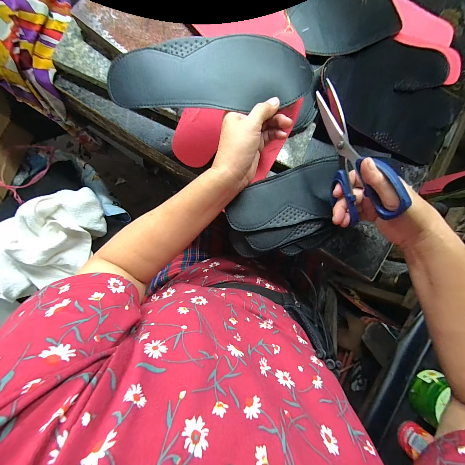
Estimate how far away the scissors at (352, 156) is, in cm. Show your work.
Edge pixels: (327, 78), (380, 217)
Physical size across the view ≈ 19.2 cm
Size in pixels = √((380 - 327)² + (217 - 78)²) = 149 px
Focal length ≈ 200 px
Depth = focal length · physical size / size in pixels = 200 · 19.2 / 149 = 25.8 cm
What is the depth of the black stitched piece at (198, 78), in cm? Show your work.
Edge pixels: (107, 73), (313, 73)
Physical size across the view ≈ 25.1 cm
Size in pixels = 313 - 107 = 206 px
Depth = focal length · physical size / size in pixels = 200 · 25.1 / 206 = 24.4 cm
